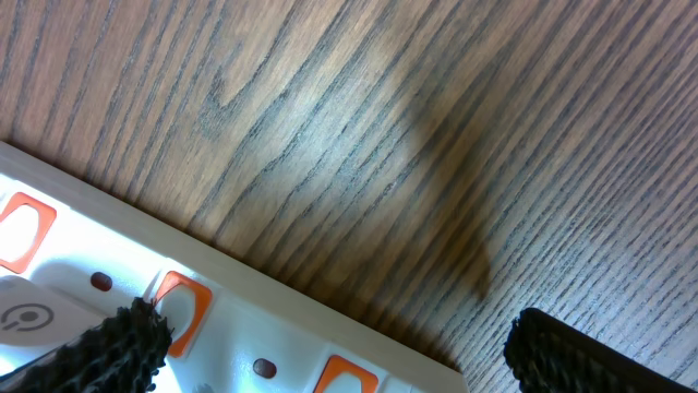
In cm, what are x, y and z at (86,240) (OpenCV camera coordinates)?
(-7.7, 1.4, 10.3)

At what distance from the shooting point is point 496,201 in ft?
0.35

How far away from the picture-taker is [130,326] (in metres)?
0.08

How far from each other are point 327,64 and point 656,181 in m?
0.10

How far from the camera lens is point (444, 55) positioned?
0.10 m

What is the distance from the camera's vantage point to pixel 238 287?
0.352 ft

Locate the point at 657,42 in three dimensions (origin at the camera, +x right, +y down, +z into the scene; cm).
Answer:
(8.1, -4.0, 9.2)

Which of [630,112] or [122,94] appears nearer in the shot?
[630,112]

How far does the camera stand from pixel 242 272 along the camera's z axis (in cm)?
11.5

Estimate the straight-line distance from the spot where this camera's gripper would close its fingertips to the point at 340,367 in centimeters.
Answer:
1.6

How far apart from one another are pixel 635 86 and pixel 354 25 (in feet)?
0.26

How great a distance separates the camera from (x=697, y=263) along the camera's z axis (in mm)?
101

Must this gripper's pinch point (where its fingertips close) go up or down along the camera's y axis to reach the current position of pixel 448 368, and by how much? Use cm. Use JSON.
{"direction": "down", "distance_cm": 2.3}

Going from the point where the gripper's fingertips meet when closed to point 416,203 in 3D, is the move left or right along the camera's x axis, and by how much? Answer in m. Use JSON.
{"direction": "right", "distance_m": 0.022}

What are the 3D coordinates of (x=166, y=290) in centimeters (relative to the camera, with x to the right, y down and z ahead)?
(-5.3, 2.8, 10.3)

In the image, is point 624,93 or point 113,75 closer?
point 624,93

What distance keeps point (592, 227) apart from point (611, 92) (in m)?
0.04

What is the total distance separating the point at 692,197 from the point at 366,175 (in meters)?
0.09

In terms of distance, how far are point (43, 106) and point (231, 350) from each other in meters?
0.11

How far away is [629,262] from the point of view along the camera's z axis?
10.3 cm

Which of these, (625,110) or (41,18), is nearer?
(625,110)

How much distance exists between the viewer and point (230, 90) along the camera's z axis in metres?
0.11

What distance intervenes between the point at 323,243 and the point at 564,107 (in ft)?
0.27

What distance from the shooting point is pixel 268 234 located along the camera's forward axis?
0.12m

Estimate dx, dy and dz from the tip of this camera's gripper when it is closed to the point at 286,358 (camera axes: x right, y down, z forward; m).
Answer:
(-0.017, 0.012, 0.006)
